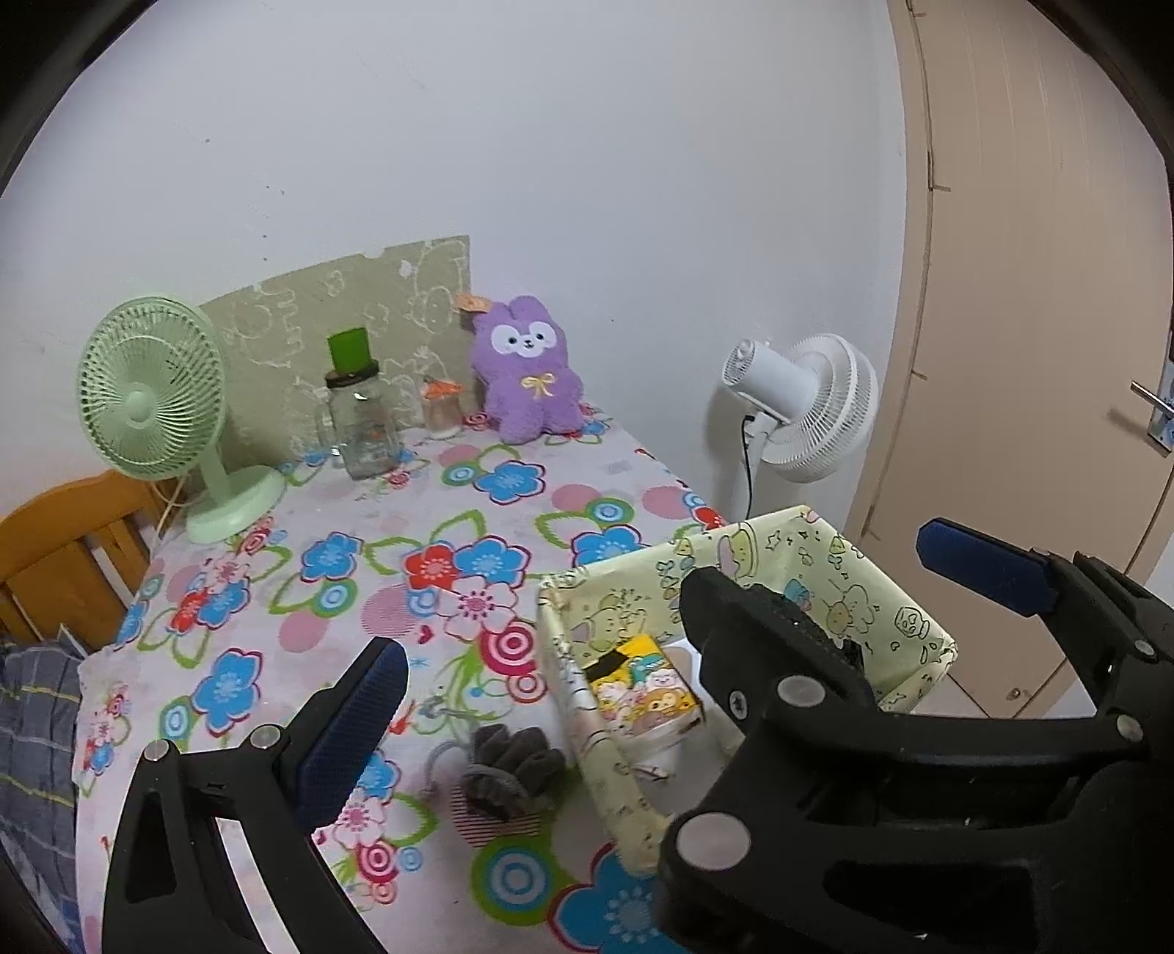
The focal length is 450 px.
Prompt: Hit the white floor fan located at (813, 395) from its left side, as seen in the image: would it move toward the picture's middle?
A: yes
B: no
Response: B

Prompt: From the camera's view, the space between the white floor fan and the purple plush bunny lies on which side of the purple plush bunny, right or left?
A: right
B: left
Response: A

